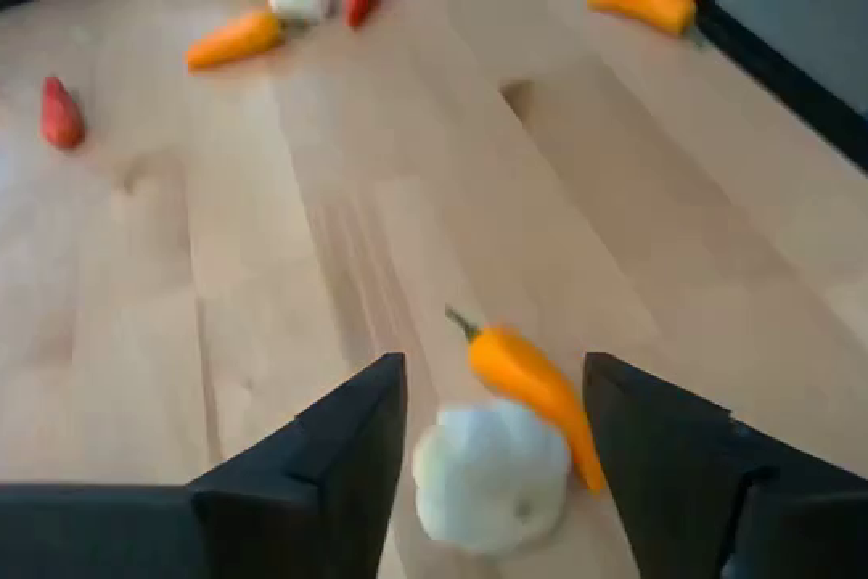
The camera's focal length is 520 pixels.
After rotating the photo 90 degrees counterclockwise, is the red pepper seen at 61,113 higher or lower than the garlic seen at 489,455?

lower

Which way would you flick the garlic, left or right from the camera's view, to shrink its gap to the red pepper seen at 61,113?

left

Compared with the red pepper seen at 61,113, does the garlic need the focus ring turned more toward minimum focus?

yes

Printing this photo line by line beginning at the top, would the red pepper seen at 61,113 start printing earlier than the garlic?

yes

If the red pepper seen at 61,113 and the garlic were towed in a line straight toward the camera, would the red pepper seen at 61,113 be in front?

no

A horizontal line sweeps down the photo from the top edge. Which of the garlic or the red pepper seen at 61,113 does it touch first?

the red pepper

